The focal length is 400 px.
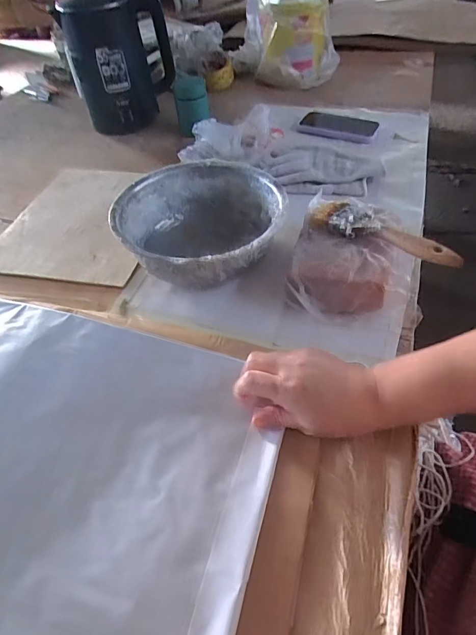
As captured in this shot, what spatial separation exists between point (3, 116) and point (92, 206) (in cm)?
56.7

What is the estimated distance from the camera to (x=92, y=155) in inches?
30.82

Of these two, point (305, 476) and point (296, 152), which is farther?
point (296, 152)

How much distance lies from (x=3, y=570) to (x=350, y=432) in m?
0.287

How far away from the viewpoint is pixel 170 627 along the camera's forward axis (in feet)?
0.896

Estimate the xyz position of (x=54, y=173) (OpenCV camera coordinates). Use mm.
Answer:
(-349, -275, 757)

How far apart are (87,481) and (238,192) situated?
0.428 meters

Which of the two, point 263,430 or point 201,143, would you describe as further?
point 201,143

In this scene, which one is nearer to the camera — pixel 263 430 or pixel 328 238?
pixel 263 430

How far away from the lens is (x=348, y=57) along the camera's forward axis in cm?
104.7

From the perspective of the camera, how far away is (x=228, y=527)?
0.311 m

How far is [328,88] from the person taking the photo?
0.928m

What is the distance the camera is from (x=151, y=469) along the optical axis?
1.133 ft

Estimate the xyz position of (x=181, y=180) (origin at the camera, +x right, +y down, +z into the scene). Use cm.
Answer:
(-8.4, -20.2, 58.4)

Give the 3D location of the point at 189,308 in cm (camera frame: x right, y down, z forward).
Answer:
(-5.9, -1.2, 48.5)

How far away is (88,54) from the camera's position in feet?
2.522

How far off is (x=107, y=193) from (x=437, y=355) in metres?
0.565

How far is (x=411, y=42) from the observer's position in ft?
3.513

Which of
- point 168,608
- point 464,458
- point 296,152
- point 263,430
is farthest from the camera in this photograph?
point 296,152

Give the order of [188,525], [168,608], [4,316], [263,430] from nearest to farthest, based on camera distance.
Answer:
[168,608] → [188,525] → [263,430] → [4,316]

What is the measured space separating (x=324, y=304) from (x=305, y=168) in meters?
0.308

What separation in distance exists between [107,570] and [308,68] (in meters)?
1.052

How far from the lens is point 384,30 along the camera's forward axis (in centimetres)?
110.7
